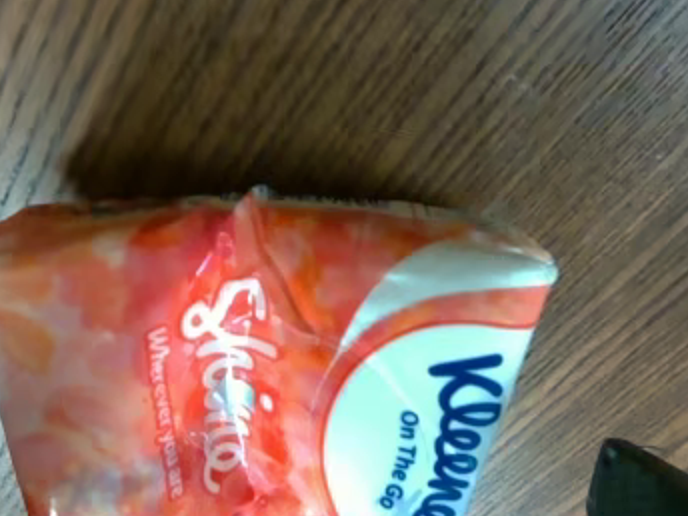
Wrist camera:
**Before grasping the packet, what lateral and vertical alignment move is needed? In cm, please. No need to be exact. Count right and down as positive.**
0, -2

